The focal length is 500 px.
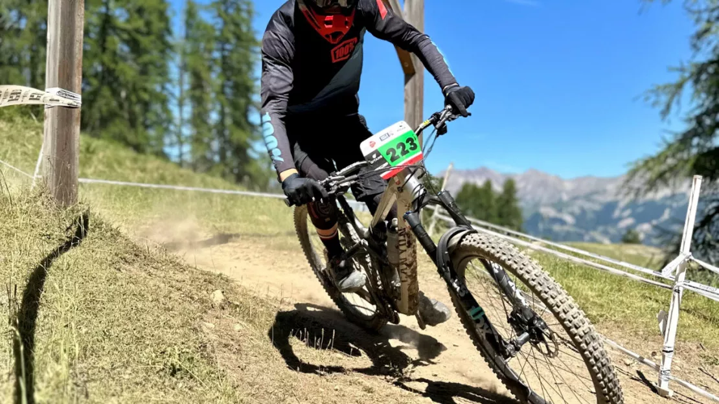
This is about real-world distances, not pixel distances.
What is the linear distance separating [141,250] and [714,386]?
14.3 ft

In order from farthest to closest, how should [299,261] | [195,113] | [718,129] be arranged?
1. [195,113]
2. [718,129]
3. [299,261]

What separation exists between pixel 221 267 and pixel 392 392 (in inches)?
109

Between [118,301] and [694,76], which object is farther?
[694,76]

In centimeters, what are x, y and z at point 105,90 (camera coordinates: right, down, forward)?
(-1177, -515, 2308)

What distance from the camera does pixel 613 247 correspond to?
29.3 m

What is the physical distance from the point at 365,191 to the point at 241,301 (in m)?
1.44

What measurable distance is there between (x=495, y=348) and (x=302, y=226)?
2.27 m

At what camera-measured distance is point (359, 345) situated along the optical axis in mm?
4035

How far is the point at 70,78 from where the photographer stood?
4047 millimetres

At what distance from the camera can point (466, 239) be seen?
2.73 meters

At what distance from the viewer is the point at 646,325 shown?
4.33 m

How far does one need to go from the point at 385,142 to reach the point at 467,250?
75 cm

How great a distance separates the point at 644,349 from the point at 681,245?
1.02 metres

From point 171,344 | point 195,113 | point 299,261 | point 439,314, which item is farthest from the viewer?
point 195,113

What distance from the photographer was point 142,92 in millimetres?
24938

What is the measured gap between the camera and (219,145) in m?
29.2

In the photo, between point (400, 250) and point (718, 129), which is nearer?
point (400, 250)

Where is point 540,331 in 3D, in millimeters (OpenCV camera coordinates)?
(953, 683, 2617)

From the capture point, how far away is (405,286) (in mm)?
3189

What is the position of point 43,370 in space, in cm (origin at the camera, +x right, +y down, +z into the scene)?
(-142, 76, 223)

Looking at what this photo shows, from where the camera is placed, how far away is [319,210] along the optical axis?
3787 mm

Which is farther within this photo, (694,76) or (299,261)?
(694,76)
